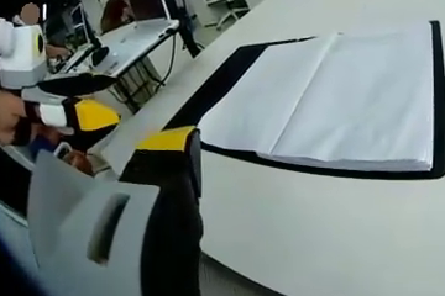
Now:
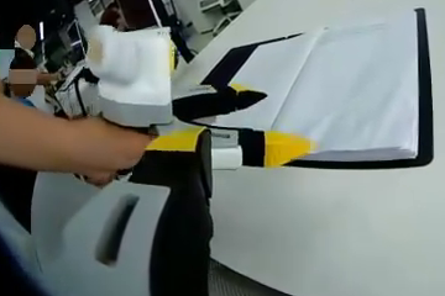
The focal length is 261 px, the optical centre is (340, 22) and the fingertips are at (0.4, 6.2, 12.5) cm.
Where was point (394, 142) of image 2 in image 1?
[410, 154]
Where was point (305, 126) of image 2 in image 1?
[320, 133]
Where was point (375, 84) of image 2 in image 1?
[390, 95]
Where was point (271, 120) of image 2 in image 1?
[282, 124]
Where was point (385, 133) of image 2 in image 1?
[402, 145]
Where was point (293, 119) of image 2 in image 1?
[306, 125]
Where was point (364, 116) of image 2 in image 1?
[380, 127]
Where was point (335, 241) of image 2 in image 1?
[346, 248]
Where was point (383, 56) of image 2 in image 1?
[399, 66]
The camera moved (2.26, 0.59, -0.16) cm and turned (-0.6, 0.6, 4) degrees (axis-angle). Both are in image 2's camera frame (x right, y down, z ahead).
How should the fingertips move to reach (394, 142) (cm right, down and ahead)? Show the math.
In image 1: (410, 154)
Lens distortion: too large to triangulate
Estimated depth: about 22.9 cm
Right of the camera: about 5.1 cm
Down from the camera: about 11.5 cm
Offset = (right, down, depth) - fingertips = (5.1, 11.5, 22.9) - (0.4, 6.2, 12.5) = (4.7, 5.3, 10.4) cm
Is that point where the fingertips would close? no
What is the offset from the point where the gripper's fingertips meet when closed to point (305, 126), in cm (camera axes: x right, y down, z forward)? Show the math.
In image 1: (320, 133)
Lens distortion: small
Corrected for the turn = (320, 133) rotated by (0.6, -0.6, -4) degrees = (325, 131)
Parallax in x = 325 - 305 = 20 px
Pixels from centre = 325 - 340 = -15 px
Depth = (focal length * move right - pixels from centre * move ahead) / parallax = (261 * 2.26 - (-15) * (-0.16)) / 20 = (589.86 - 2.4) / 20 = 587.46 / 20 = 29.4 cm
Right of the camera: about -4.2 cm
Down from the camera: about 12.5 cm
Offset = (right, down, depth) - fingertips = (-4.2, 12.5, 29.4) - (0.4, 6.2, 12.5) = (-4.6, 6.3, 16.9) cm
Is that point where the fingertips would close? no
